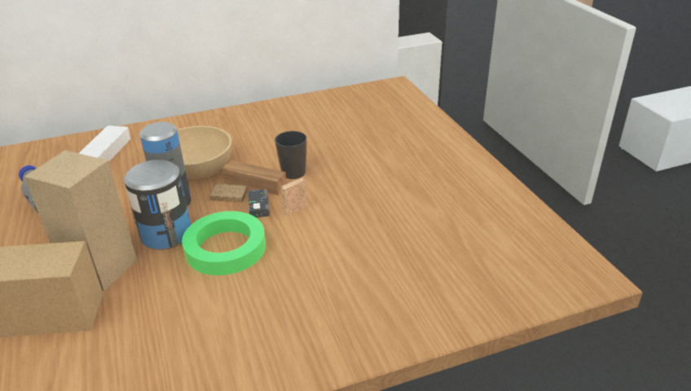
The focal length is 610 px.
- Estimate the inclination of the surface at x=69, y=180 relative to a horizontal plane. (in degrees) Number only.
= 1
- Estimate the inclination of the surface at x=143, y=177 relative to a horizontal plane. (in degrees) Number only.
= 0
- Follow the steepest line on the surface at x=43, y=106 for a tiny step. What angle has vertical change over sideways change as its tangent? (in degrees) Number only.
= 90
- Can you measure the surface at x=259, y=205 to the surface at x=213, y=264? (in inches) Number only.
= 6
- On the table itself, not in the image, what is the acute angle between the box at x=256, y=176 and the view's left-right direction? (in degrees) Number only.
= 24
